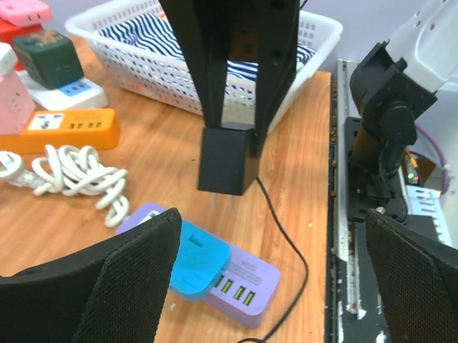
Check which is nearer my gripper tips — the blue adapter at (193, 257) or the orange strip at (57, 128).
The nearer one: the blue adapter.
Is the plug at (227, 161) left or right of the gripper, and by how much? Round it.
Around 3 cm to the left.
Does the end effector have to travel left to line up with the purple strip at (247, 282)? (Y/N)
Y
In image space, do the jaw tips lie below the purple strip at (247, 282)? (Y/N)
N.
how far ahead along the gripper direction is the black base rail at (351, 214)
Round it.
11 cm ahead.
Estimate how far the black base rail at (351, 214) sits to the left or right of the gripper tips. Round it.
Looks like 9 cm to the right.
